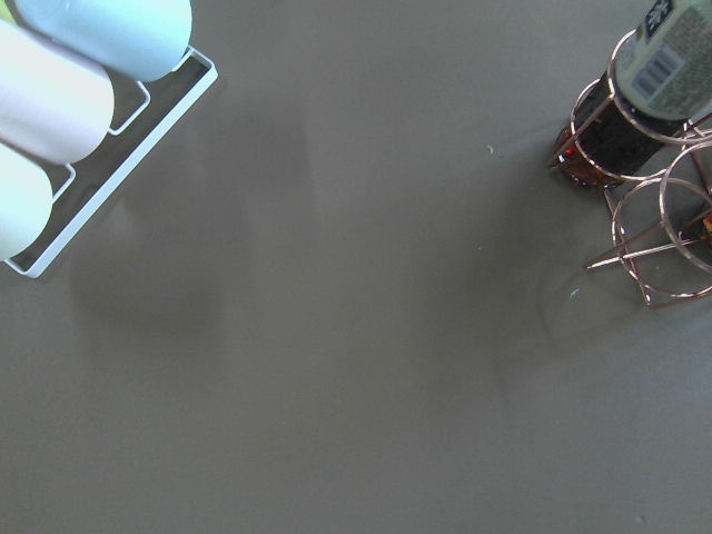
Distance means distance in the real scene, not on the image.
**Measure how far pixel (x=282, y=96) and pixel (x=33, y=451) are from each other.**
33.9 cm.

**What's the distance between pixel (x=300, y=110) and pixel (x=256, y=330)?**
19.2 cm.

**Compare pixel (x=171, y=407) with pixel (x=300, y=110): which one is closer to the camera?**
Pixel (x=171, y=407).

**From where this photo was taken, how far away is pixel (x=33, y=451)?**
37.6 cm.

